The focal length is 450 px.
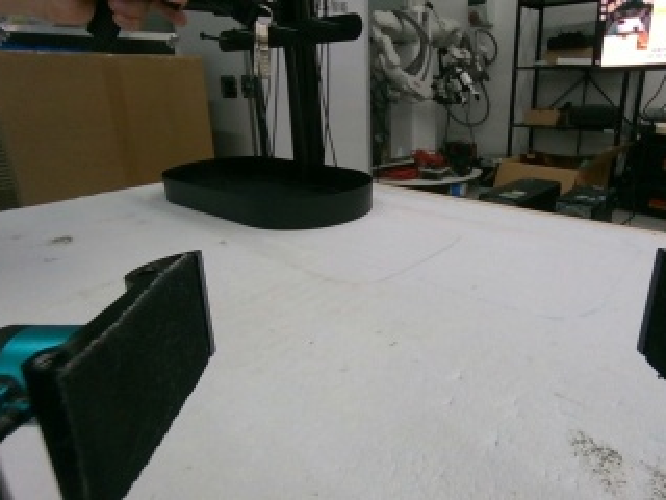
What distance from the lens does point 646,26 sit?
4.369 ft

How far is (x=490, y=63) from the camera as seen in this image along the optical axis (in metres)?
3.307

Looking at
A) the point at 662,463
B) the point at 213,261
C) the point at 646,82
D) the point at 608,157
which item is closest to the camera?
the point at 662,463

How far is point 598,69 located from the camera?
146.3 cm

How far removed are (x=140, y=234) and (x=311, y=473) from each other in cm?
34.6

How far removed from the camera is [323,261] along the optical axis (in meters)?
0.359

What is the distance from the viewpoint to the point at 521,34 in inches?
122.24

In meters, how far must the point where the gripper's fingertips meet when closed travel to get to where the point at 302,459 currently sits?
0.102

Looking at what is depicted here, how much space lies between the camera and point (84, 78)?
1.747m

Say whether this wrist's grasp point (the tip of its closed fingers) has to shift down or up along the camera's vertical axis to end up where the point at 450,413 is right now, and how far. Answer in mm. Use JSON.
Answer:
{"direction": "down", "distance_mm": 64}

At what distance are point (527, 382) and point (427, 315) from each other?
0.077 m

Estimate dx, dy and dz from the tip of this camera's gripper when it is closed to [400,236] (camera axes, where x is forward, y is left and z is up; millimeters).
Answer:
(293, -42, 19)

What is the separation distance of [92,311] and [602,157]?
266.8 cm

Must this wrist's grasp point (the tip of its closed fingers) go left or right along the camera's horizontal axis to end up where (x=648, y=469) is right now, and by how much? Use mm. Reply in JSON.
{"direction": "right", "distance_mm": 95}

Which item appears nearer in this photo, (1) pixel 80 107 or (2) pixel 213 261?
(2) pixel 213 261

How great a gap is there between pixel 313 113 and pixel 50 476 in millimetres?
475

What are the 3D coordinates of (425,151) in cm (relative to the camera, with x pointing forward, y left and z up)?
(327.4, -68.6, 72.6)

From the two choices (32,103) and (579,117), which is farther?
(579,117)

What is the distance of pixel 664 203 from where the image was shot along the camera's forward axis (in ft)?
7.622

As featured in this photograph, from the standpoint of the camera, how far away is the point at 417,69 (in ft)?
10.008

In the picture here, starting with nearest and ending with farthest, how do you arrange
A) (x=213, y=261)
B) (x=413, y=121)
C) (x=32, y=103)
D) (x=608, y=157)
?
(x=213, y=261) → (x=32, y=103) → (x=608, y=157) → (x=413, y=121)

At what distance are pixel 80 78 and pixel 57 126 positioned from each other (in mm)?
195

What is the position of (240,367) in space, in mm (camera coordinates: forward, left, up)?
(234, 46, -59)

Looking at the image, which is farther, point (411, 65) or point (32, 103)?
point (411, 65)

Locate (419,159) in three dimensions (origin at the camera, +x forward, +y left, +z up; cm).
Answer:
(326.4, -63.8, 66.2)

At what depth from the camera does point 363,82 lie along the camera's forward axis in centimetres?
213.2

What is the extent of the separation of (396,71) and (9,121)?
2.153 meters
